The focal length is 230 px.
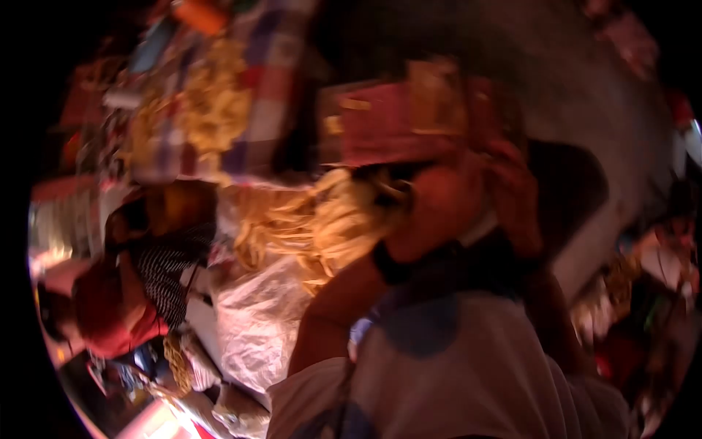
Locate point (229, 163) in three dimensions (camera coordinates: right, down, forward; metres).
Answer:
(-0.248, -0.126, 0.321)

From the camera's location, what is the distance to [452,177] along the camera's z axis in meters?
0.240

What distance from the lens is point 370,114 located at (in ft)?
1.151

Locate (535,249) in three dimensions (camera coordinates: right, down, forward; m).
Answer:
(0.218, 0.019, 0.242)

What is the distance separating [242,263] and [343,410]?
2.237ft

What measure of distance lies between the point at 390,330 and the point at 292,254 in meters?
0.505

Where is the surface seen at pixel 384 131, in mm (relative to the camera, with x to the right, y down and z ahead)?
(22, -175, 353)

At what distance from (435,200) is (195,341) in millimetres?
1740

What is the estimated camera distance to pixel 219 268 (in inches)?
30.81

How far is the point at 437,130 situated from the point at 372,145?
0.373 ft

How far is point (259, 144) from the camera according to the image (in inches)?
13.31

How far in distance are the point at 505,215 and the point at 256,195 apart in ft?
2.270

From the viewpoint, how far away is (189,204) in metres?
0.746

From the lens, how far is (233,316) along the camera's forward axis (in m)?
0.704

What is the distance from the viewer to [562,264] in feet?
0.840

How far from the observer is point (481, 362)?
0.178 m

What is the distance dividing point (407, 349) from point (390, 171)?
0.322m

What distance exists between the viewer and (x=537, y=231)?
23.9 cm
